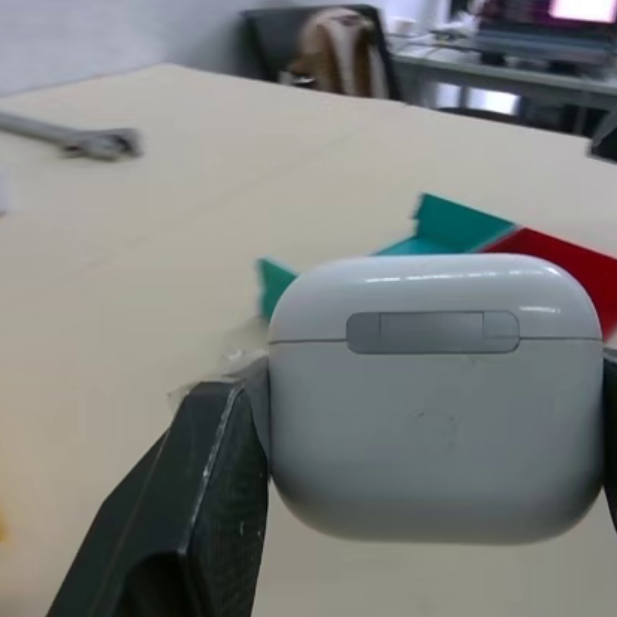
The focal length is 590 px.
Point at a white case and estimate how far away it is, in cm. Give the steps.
Position in the image: (433, 396)
Edge pixels: (271, 399), (601, 399)
Span in the image = 601 − 271 = 330 px
Actual span ≈ 5.0 cm
Distance from the camera = focal length × actual span / span in the image = 590 × 5.0 / 330 = 8.9 cm
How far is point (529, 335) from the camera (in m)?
0.085
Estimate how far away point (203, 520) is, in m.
0.062
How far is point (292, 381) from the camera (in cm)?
9.0
